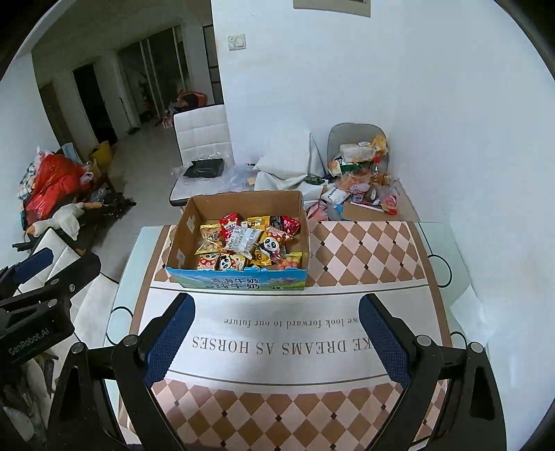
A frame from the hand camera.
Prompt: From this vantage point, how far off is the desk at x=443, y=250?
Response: 560 mm

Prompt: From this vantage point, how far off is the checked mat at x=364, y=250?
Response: 581 mm

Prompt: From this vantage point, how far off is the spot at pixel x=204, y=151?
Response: 1362 mm

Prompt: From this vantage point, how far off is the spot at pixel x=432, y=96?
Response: 575 mm

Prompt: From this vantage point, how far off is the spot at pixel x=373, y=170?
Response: 1051 mm

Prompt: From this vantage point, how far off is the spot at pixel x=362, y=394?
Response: 339 mm

